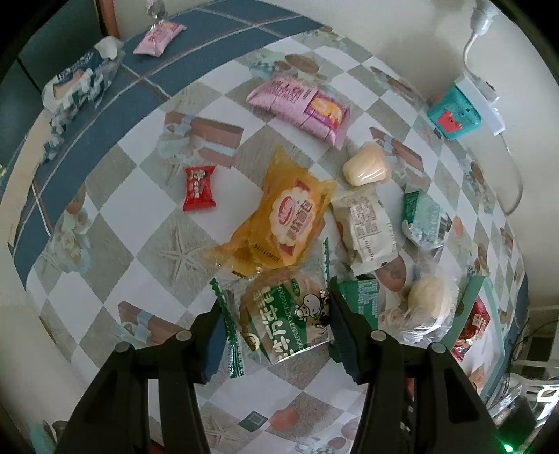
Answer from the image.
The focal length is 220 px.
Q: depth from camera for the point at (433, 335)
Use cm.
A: 17.6 cm.
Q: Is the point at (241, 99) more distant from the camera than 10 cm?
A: Yes.
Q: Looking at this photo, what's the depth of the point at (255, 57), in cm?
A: 21.4 cm.
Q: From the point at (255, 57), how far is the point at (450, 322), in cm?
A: 40.9 cm.
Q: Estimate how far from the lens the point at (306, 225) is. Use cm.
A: 15.4 cm.
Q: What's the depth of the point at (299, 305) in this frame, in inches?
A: 4.0 in.
